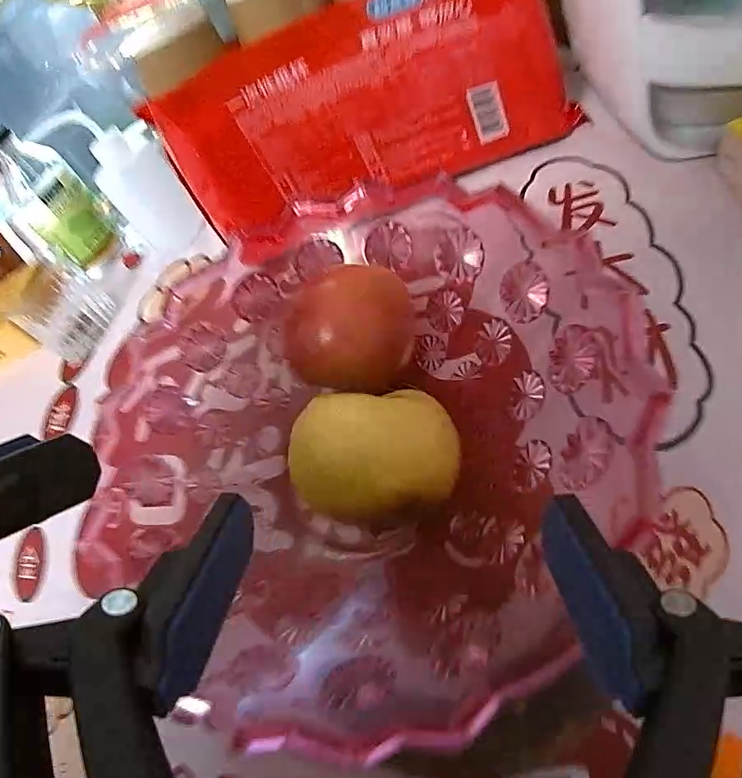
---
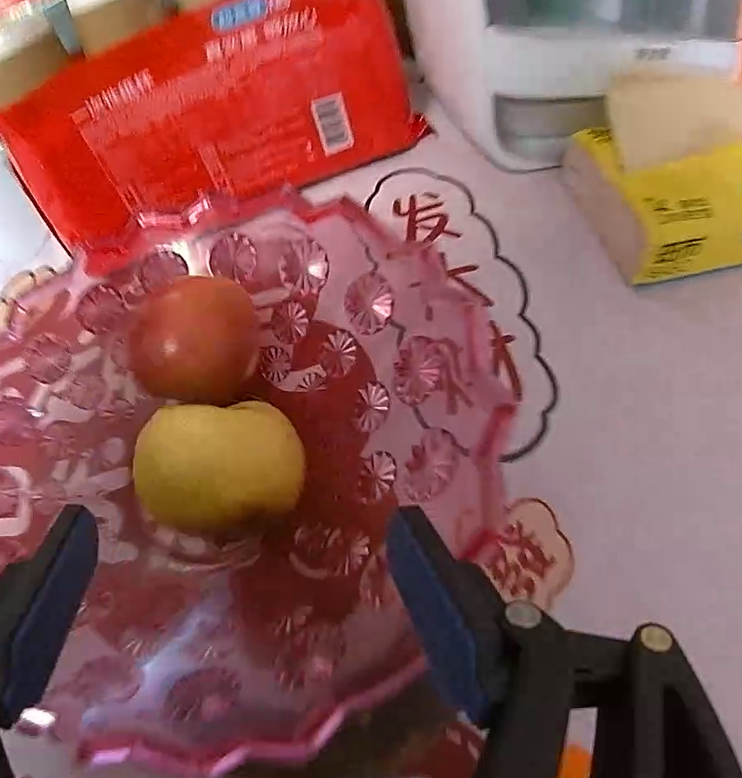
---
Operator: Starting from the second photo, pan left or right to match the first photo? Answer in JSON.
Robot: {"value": "left"}
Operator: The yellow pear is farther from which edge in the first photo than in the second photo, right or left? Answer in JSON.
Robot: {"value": "left"}
